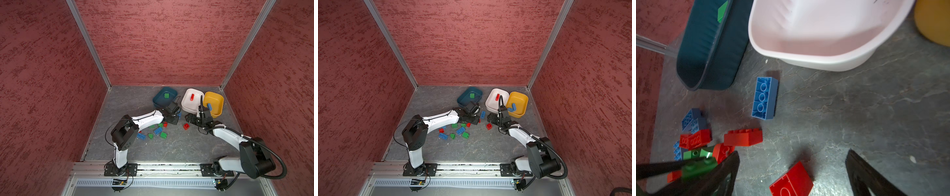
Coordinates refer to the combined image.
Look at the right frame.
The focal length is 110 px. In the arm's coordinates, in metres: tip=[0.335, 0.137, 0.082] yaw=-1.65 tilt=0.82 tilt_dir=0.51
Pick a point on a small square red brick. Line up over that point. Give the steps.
Small square red brick: pixel (791, 179)
Where the gripper would land: (815, 142)
Error right in the image: about -0.016 m
Error up in the image: about -0.032 m
Image right, in the arm's axes = (cos(yaw), sin(yaw)) = (cos(-1.65), sin(-1.65)) = (-0.079, -0.997)
Image up, in the arm's axes = (-sin(yaw), cos(yaw)) = (0.997, -0.079)
Move = error right * image right + error up * image up = -0.016 * (-0.079, -0.997) + (-0.032) * (0.997, -0.079) = (-0.031, 0.018) m
Goal = tip + move = (0.335, 0.137) + (-0.031, 0.018) = (0.304, 0.155) m
Length of the move = sqrt((-0.031)^2 + 0.018^2) = 0.036 m
Lined up before moving (within 0.02 m)? 0.036 >= 0.02, so no
